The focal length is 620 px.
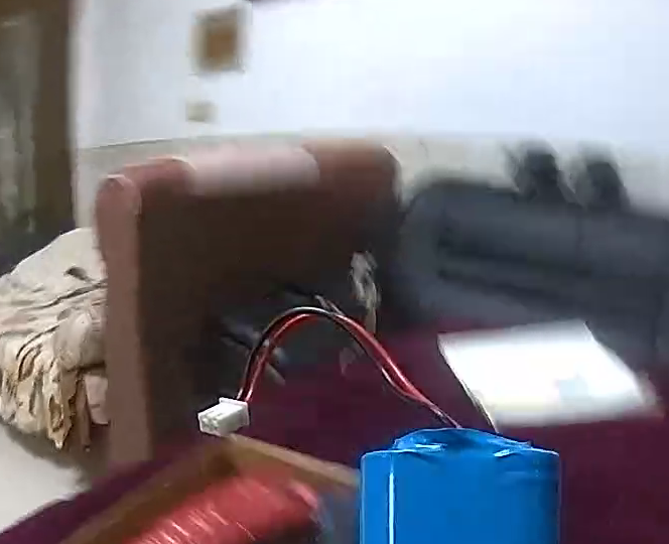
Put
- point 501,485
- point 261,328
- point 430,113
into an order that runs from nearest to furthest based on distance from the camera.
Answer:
1. point 501,485
2. point 261,328
3. point 430,113

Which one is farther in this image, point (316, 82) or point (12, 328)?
point (316, 82)

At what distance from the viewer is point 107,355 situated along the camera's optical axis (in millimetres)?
1525

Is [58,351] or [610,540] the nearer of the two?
[610,540]

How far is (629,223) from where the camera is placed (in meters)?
1.444

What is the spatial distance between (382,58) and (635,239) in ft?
3.557

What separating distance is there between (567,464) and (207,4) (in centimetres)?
259.7

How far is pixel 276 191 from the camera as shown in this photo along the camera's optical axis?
1627 millimetres

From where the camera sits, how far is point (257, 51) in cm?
238.7

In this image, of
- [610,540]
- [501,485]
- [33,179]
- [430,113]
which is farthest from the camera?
[33,179]

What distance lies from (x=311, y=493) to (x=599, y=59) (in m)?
1.652

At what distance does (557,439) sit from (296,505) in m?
0.250

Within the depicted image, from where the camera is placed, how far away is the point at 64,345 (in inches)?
65.25

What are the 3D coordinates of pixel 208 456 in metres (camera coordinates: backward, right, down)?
(-0.423, -0.093, 0.128)

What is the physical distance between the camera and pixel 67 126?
3113 millimetres

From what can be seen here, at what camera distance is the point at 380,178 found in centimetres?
195.1

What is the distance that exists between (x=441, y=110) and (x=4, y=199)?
2252mm

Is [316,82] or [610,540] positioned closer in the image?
[610,540]

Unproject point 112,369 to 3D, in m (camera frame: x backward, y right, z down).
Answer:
(-1.523, -0.582, 0.225)

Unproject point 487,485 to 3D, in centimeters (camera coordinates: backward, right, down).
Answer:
(-8.7, 2.3, 3.2)

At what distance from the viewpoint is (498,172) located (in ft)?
6.112

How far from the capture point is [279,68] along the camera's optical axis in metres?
2.331

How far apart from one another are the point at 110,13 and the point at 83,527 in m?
3.196
